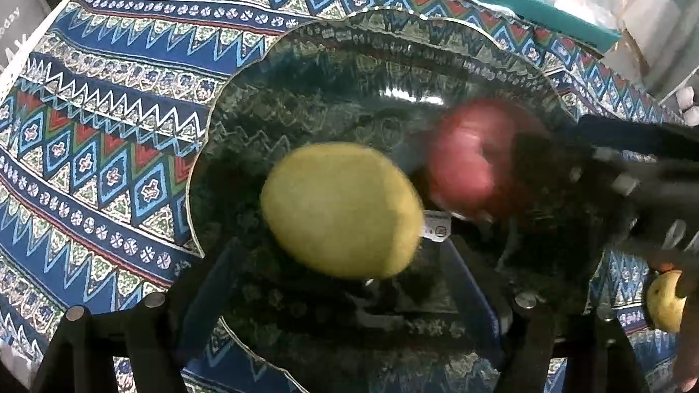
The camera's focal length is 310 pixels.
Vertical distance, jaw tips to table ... 5.0 cm.
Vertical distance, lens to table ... 18.3 cm.
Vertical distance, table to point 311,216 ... 5.6 cm.
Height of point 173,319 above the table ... 10.5 cm.
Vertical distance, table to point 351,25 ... 3.6 cm.
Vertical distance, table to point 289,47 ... 3.5 cm.
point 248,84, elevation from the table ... 3.2 cm.
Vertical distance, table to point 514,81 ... 3.7 cm.
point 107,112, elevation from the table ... 0.0 cm.
